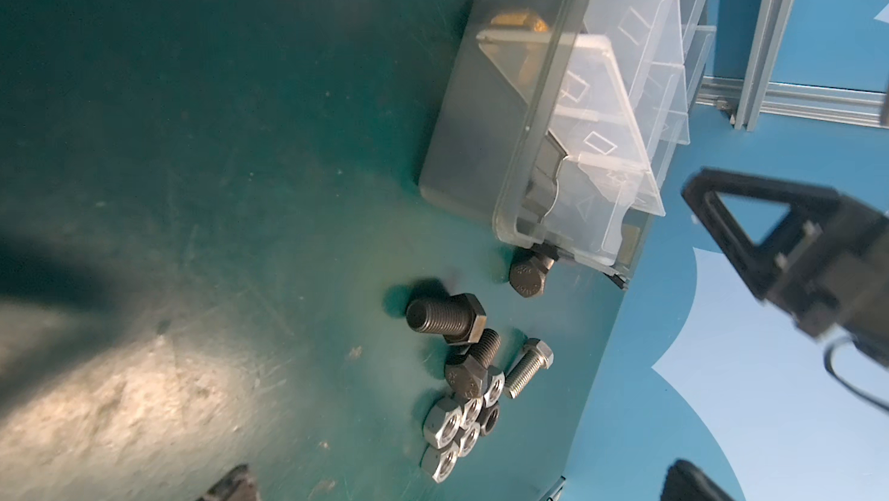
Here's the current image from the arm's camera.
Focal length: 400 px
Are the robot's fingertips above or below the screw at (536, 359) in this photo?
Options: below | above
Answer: below
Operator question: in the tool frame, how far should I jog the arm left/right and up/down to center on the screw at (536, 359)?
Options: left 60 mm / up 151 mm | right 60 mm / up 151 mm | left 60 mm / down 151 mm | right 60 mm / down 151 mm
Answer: right 60 mm / down 151 mm
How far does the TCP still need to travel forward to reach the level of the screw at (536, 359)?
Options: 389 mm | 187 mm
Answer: 187 mm
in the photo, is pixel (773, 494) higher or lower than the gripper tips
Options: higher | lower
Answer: lower
